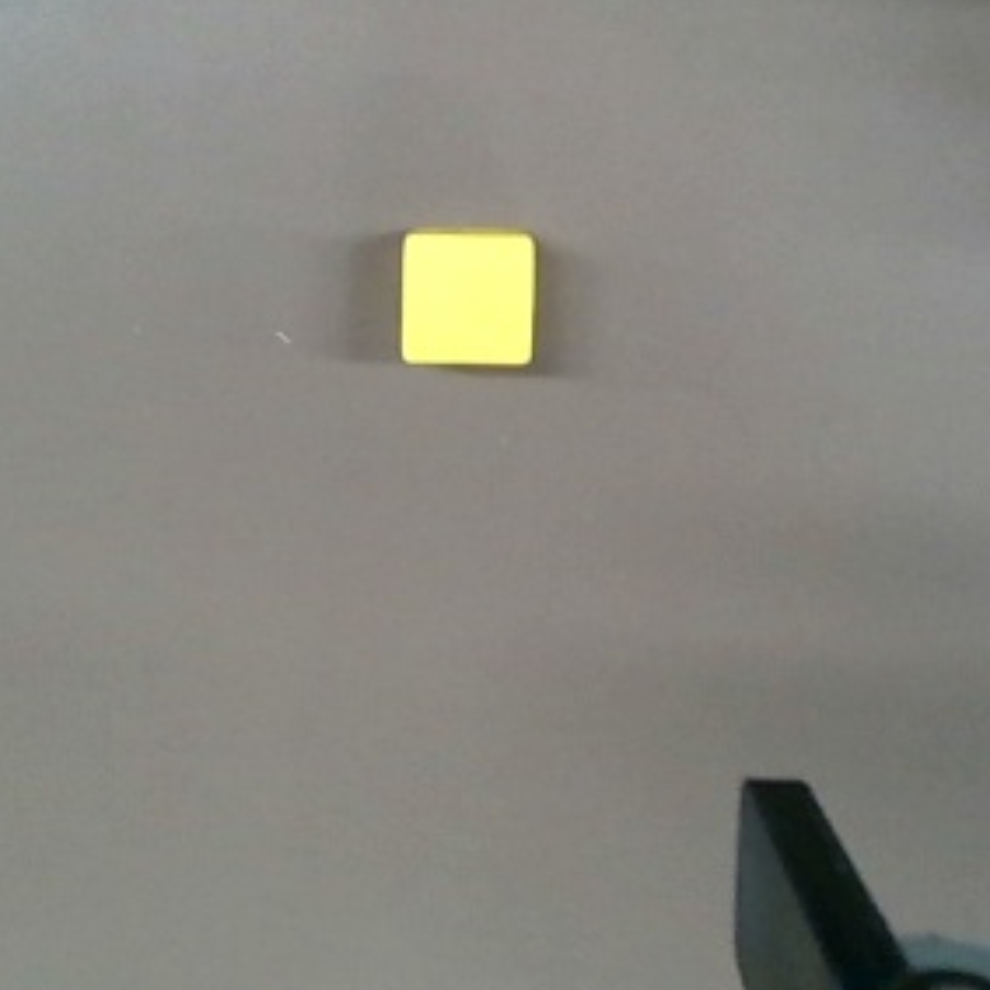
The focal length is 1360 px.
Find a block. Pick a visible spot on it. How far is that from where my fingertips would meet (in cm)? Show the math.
Where the fingertips would meet: at (353, 813), depth: about 16.4 cm
Block: at (470, 278), depth: about 51.6 cm
Forward = object depth - fingertip depth = 51.6 - 16.4 = 35.2 cm
Right of the fingertips: about 2.1 cm
Down from the fingertips: about -7.6 cm
Total distance = sqrt(forward^2 + right^2 + down^2) = sqrt(35.2^2 + 2.1^2 + (-7.6)^2) = 36.1 cm
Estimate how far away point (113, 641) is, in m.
0.584
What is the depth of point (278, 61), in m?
0.555
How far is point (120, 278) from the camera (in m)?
0.566
